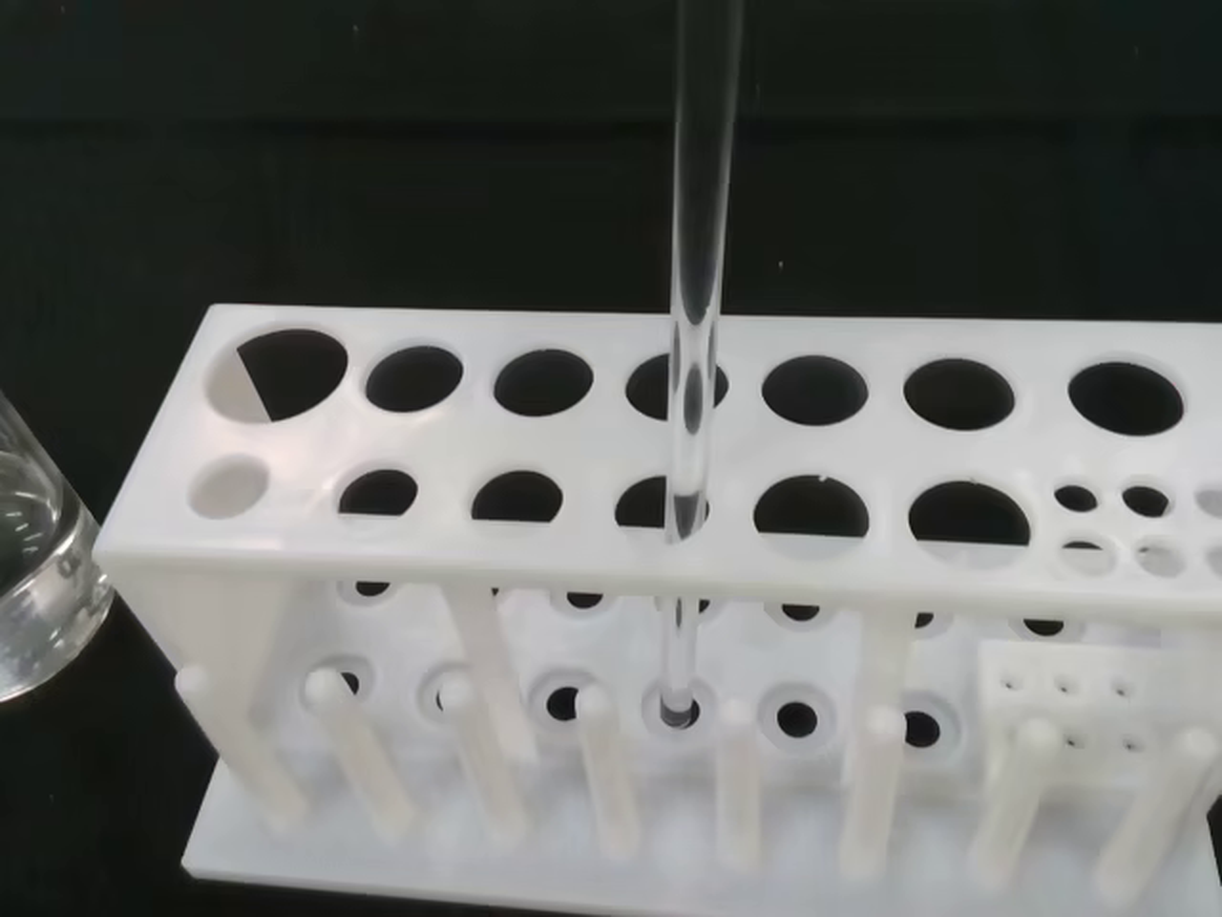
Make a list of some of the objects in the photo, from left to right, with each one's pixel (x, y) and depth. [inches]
- clear glass beaker: [54, 597]; 12.0 in
- white test tube rack: [936, 635]; 11.5 in

